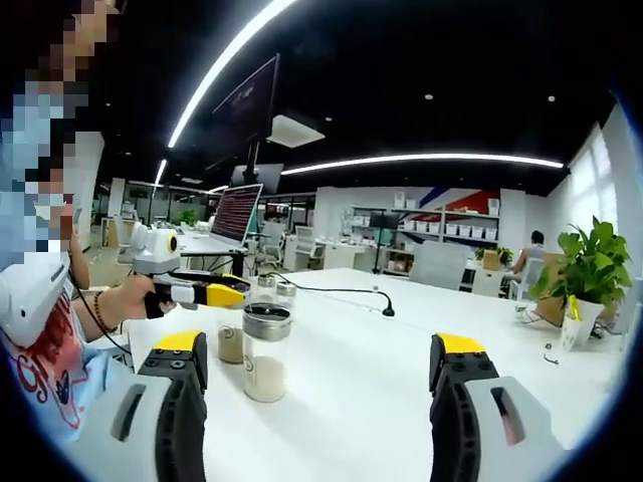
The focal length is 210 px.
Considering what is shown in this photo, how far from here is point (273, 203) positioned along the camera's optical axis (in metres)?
5.934

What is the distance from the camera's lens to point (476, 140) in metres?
2.567

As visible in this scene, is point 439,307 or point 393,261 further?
point 393,261

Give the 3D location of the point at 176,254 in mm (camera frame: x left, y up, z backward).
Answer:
(229, -22, -284)

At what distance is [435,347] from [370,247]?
449.6cm

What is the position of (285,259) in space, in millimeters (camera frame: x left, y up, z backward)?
(692, -390, -4342)

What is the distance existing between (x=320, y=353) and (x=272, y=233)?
2.795 metres

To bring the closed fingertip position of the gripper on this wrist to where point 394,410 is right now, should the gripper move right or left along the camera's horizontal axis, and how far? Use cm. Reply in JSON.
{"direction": "right", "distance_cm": 8.8}

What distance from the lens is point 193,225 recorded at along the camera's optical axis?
2793 mm

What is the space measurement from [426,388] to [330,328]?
266 mm

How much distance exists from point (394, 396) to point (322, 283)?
66.5 cm

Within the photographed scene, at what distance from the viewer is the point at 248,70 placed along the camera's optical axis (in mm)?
1819

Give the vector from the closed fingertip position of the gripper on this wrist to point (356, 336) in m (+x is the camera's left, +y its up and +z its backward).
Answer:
(-0.069, -0.156, -0.300)

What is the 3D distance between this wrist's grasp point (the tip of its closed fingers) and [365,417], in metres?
0.181

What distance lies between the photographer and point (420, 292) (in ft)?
2.833

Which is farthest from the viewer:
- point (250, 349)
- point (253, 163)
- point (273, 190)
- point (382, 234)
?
point (382, 234)

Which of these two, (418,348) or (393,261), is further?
(393,261)

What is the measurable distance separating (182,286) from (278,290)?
25.2 centimetres

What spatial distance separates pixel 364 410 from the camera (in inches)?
8.05

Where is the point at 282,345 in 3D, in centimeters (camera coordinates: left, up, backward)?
(4.0, -11.6, -21.2)

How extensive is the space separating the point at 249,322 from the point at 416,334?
0.414m

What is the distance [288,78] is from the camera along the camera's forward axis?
6.488 feet

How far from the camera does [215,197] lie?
4859mm

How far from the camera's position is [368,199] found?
5.731 m

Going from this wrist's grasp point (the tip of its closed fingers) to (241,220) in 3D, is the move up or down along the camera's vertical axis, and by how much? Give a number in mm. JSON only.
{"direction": "up", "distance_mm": 132}

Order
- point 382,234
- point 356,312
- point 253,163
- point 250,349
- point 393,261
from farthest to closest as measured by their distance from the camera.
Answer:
point 393,261
point 382,234
point 253,163
point 356,312
point 250,349

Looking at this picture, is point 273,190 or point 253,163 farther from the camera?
point 273,190
